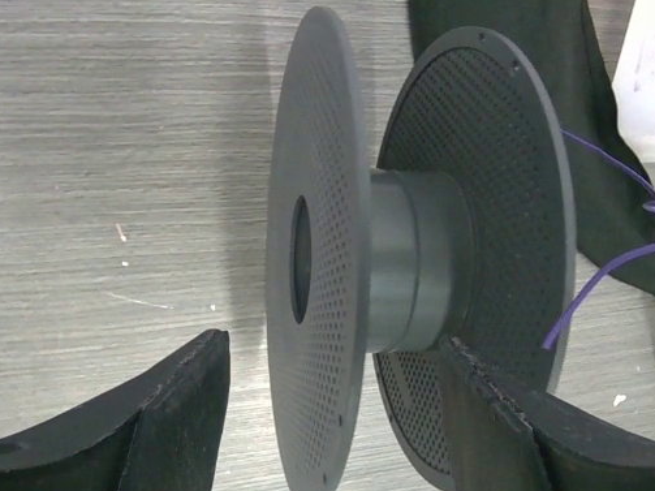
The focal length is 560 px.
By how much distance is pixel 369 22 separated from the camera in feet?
1.10

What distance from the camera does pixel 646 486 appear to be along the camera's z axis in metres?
0.05

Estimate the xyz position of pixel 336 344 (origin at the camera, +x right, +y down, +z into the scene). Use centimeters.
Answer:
(0.3, 3.0, 17.1)

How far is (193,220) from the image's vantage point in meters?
0.33

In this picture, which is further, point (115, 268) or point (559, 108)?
point (559, 108)

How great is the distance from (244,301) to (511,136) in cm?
20.1

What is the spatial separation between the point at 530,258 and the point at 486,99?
0.206ft

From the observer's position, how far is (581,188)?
1.152ft

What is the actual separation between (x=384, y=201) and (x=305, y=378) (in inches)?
2.82

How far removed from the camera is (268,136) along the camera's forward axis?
0.33 metres

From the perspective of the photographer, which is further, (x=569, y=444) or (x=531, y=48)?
(x=531, y=48)

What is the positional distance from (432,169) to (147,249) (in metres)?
0.17

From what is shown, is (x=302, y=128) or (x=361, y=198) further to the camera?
(x=302, y=128)

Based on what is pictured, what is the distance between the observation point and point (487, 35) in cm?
20.4

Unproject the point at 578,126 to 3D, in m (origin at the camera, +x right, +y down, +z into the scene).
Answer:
(0.158, -0.074, 0.352)

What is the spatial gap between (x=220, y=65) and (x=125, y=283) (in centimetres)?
13.4

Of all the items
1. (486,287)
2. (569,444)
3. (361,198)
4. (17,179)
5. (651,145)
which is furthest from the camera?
(651,145)

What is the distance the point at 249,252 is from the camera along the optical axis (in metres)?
0.34

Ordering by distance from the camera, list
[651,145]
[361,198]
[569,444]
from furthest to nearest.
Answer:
[651,145] > [361,198] > [569,444]

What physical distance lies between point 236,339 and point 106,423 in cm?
26.4

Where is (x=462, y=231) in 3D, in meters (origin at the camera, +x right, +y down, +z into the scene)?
(0.050, -0.005, 0.209)

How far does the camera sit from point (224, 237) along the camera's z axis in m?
0.33

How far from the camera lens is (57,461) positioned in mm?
60
